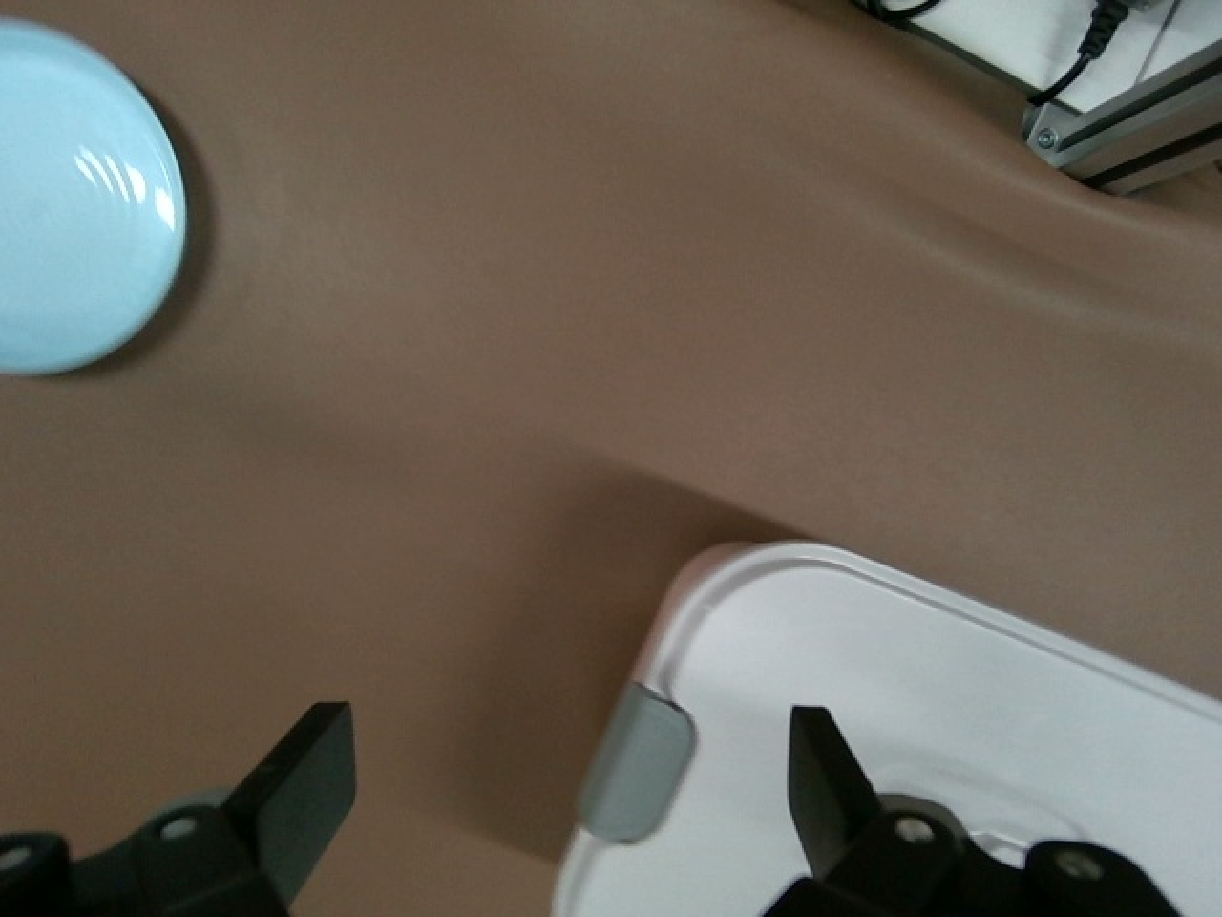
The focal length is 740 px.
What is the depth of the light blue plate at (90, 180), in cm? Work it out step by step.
Physical size ≈ 16.7 cm
Edges: (93, 52), (93, 360)
Size in the image = 360 - 52 = 308 px
Distance from the camera = focal length × physical size / size in the image = 740 × 16.7 / 308 = 40.1 cm
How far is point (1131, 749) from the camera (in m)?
0.332
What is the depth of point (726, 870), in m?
0.323
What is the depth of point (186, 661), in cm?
45.1
